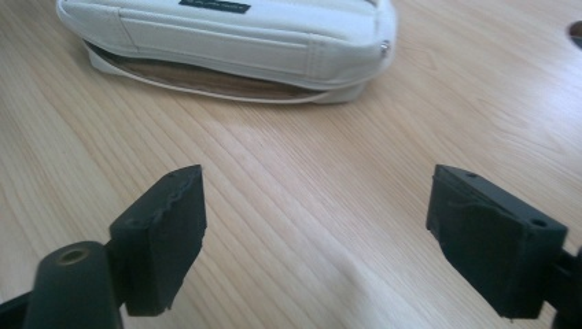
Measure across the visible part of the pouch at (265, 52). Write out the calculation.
True span ~ 20.6 cm
Opposite edges: (88, 52), (394, 52)
Span in pixels = 394 - 88 = 306 px
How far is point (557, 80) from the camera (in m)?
0.22
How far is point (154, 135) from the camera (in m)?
0.20
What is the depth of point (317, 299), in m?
0.15
